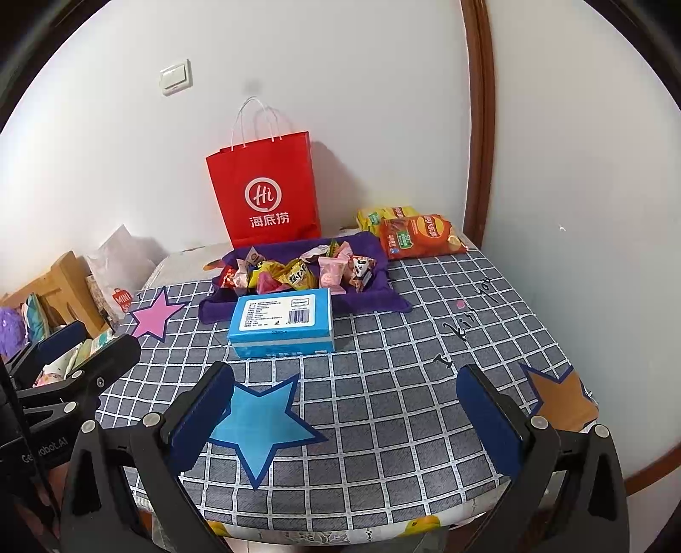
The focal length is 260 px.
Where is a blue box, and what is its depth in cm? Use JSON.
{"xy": [284, 323], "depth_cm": 36.1}
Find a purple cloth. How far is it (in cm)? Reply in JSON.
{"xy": [377, 296], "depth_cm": 43.3}
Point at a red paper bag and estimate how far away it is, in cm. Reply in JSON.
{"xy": [263, 181], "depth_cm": 51.3}
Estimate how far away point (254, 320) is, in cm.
36.9
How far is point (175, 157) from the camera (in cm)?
53.1
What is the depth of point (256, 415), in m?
0.304
